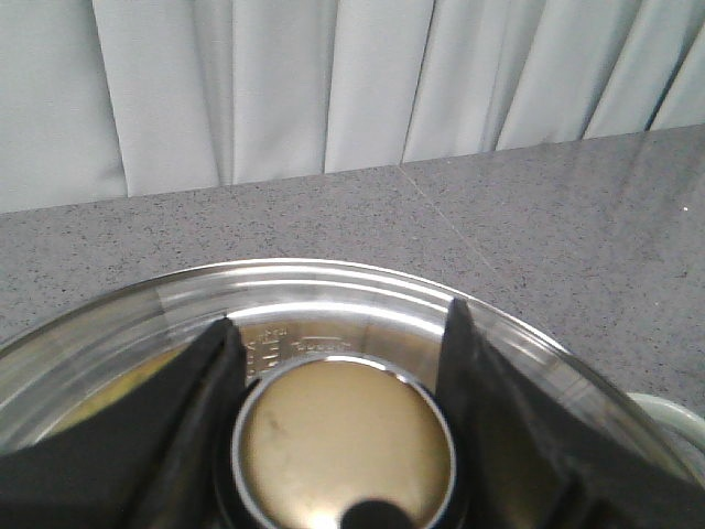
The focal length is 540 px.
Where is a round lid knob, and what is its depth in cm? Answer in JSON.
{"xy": [336, 434], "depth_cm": 9.5}
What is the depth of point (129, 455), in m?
0.069
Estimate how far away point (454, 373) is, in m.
0.114
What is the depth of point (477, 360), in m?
0.103
